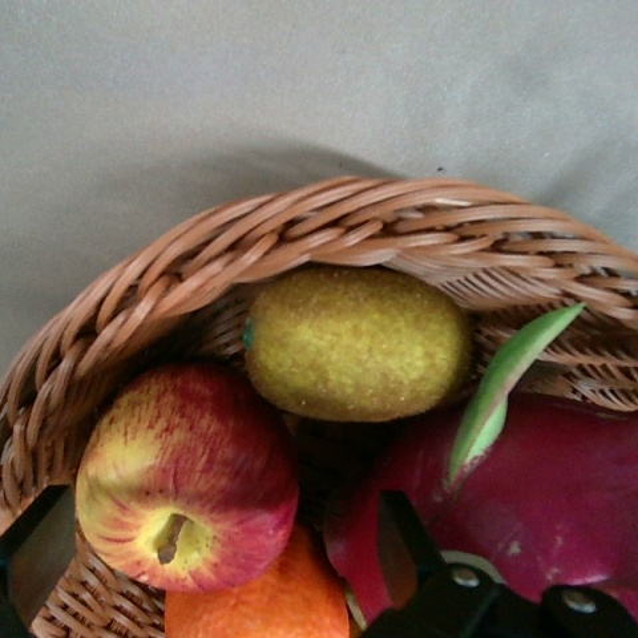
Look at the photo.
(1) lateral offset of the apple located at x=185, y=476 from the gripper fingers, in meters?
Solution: Left 0.010 meters
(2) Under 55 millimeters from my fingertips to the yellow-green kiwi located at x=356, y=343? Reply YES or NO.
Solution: NO
